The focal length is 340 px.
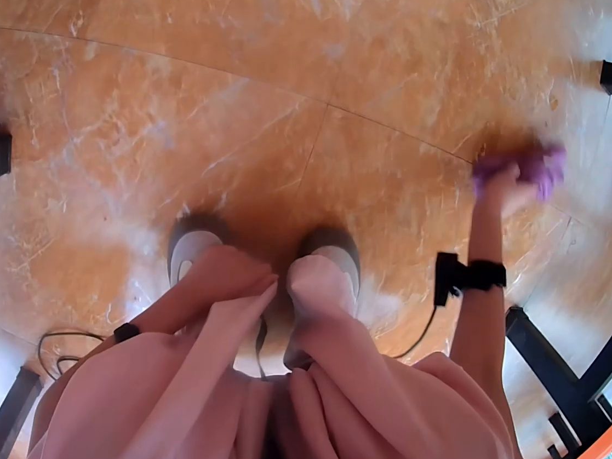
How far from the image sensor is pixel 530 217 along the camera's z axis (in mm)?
550

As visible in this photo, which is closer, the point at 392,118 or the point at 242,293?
the point at 242,293

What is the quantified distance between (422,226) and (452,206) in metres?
0.060

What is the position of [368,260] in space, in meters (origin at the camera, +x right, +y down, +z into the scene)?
(0.097, 0.048, 0.512)

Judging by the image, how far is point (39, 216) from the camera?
395mm

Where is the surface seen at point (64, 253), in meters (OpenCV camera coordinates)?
(-0.373, 0.048, 0.430)

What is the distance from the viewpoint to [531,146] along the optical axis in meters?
0.481

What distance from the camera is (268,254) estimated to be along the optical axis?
469 millimetres

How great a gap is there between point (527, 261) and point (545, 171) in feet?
0.824

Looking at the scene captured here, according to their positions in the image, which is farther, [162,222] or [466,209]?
[466,209]

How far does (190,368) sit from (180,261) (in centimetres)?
21.7

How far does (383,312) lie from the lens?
1.865 ft

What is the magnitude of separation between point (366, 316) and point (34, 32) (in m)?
0.681

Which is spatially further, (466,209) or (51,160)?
(466,209)

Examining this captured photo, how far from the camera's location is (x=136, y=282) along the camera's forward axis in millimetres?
467

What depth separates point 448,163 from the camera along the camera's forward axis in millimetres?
461

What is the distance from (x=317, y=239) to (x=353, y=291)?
3.57 inches

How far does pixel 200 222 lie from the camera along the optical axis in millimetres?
437

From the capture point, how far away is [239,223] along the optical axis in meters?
0.446

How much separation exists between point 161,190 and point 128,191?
0.048m

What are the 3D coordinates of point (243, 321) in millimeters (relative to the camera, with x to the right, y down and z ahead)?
(-55, 85, 296)
